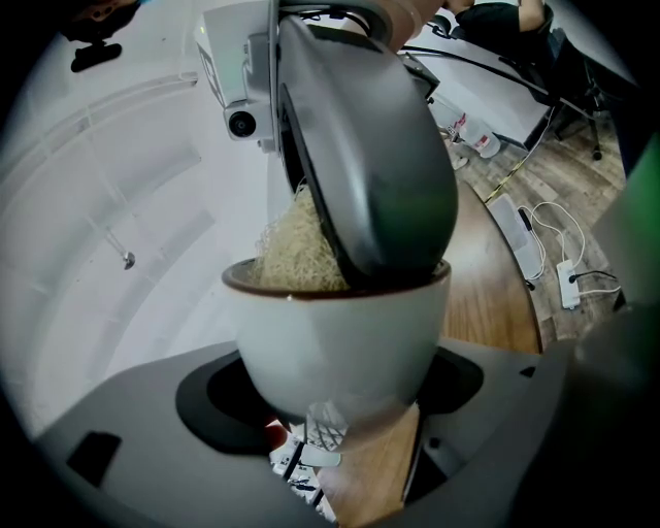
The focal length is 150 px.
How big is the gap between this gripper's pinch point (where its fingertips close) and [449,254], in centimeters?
44.3

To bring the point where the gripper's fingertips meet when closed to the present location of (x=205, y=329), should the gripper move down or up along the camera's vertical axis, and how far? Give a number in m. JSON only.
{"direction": "down", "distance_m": 1.821}

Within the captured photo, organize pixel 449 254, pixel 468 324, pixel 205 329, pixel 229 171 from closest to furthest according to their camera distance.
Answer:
pixel 468 324
pixel 449 254
pixel 229 171
pixel 205 329

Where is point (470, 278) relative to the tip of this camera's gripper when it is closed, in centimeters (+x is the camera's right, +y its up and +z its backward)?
(30.8, 1.4, -17.6)

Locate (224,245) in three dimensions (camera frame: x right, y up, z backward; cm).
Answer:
(-275.2, 40.3, -350.5)

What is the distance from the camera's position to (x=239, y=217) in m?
2.566

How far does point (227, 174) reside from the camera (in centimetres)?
193.4

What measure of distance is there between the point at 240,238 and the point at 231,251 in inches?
33.29

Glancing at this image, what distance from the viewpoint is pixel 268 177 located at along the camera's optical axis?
6.043 feet

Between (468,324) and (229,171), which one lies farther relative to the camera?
(229,171)

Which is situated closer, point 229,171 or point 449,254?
point 449,254

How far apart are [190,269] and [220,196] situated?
69.14 inches

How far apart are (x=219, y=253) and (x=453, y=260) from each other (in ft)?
14.342

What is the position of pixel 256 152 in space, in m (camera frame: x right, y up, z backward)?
(-0.930, 1.346, -1.566)

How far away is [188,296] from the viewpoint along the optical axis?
273.6 cm

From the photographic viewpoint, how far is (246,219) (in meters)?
2.556

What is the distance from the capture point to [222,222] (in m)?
2.837

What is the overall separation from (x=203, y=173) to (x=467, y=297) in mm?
3455

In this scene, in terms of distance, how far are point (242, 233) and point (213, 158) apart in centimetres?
152.3

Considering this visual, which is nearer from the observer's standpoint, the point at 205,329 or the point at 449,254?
the point at 449,254

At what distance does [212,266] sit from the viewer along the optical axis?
3.306 meters

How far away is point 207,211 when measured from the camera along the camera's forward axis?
2.708 metres

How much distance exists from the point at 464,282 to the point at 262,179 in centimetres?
230.5

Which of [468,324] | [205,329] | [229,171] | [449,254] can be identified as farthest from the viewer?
[205,329]

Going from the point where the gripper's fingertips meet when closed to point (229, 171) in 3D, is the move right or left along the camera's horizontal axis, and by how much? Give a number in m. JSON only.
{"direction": "left", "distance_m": 1.537}

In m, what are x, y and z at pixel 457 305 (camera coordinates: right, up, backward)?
(0.282, -0.100, -0.290)

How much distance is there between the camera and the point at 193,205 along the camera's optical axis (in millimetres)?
2309
